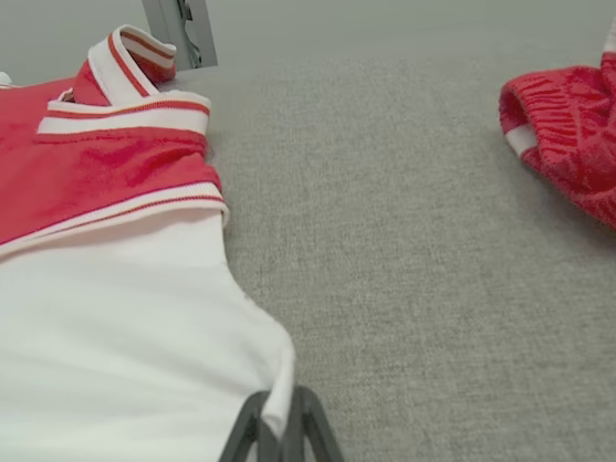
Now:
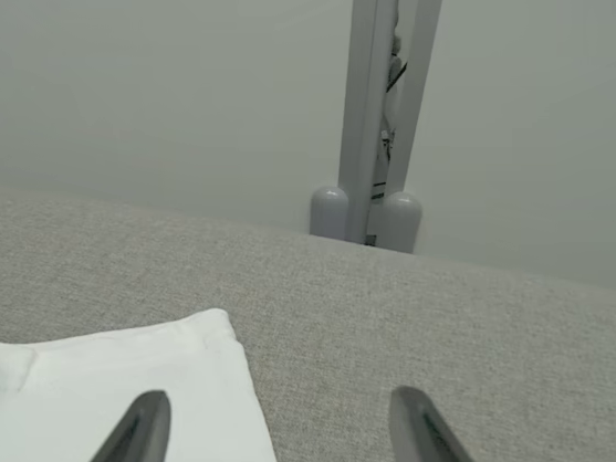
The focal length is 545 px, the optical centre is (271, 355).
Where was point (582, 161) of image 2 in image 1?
[336, 17]
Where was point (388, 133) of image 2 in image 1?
[186, 40]
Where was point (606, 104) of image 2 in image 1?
out of view
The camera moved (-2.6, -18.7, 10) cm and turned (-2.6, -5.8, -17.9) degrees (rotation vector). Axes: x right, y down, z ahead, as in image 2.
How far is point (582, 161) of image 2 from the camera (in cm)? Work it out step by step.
Same point in image 1: (336, 17)
Lens distortion: small
Corrected for the turn = (336, 17) rotated by (2.6, 5.8, 17.9) degrees = (506, 20)
Shift in y = 20 − 161 = -141 px
Pixels from centre = 20 − 355 = -335 px
Depth = (focal length × move down − pixels from centre × move ahead) ÷ shift = (545 × (-18.7) − (-335) × 10) ÷ (-141) = (-10191.5 − (-3350)) ÷ (-141) = -6841.5 ÷ (-141) = 48.5 cm
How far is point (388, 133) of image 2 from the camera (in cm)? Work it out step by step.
Same point in image 1: (186, 40)
Lens distortion: small
Corrected for the turn = (186, 40) rotated by (2.6, 5.8, 17.9) degrees = (346, 4)
Shift in y = 4 − 133 = -129 px
Pixels from centre = 4 − 355 = -351 px
Depth = (focal length × move down − pixels from centre × move ahead) ÷ shift = (545 × (-18.7) − (-351) × 10) ÷ (-129) = (-10191.5 − (-3510)) ÷ (-129) = -6681.5 ÷ (-129) = 51.8 cm
